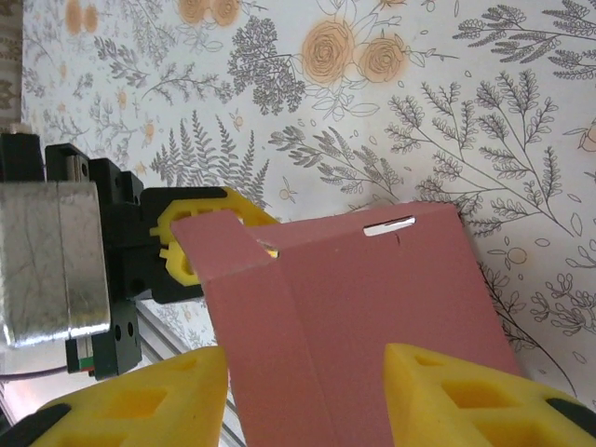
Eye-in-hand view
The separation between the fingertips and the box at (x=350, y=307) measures 46 mm.
